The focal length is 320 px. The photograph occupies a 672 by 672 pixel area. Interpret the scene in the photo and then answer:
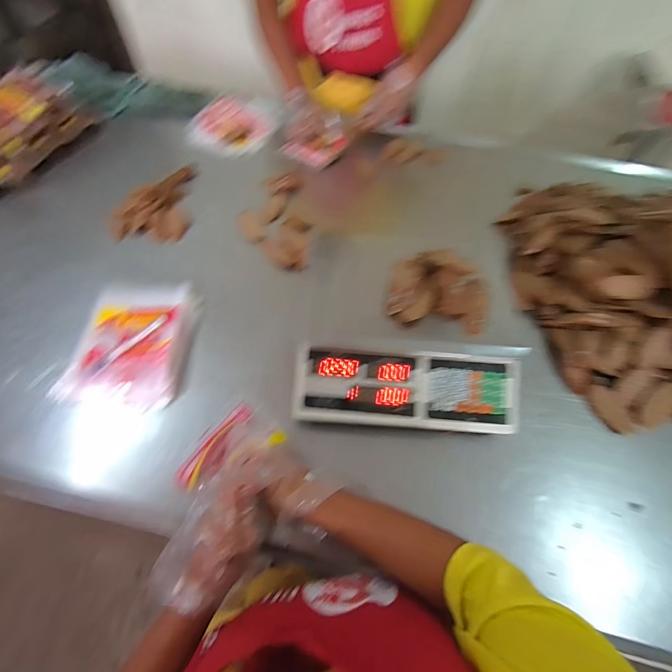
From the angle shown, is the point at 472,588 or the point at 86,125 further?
the point at 86,125

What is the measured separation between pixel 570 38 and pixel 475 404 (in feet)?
6.30

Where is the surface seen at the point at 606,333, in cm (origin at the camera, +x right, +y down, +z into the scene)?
(45.7, -0.4, 54.5)

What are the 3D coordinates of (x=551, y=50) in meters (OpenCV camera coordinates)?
(1.006, -1.331, 1.504)

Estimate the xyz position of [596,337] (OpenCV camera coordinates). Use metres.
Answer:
(0.444, 0.002, 0.548)

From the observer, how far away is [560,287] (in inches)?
24.27

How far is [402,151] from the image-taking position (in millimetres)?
883

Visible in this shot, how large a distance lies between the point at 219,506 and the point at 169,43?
249.1cm

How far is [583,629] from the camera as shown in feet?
0.74

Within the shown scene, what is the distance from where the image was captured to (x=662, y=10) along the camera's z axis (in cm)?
121.7

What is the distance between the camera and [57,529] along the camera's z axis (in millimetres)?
1068

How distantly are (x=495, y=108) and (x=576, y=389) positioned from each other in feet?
6.25

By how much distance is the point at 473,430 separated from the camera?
465 mm

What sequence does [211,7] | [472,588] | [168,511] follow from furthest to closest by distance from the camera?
[211,7] → [168,511] → [472,588]

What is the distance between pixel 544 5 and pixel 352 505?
2.17 meters

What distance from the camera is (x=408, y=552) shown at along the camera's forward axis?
0.32 m

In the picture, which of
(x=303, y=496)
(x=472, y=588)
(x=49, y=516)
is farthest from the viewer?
(x=49, y=516)

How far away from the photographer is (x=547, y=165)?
3.173ft

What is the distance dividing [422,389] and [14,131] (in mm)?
1066

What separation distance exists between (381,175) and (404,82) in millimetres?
219

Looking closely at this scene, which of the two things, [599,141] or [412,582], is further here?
[599,141]

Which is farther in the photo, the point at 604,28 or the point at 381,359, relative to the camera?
the point at 604,28

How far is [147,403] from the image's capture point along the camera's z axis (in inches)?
19.22
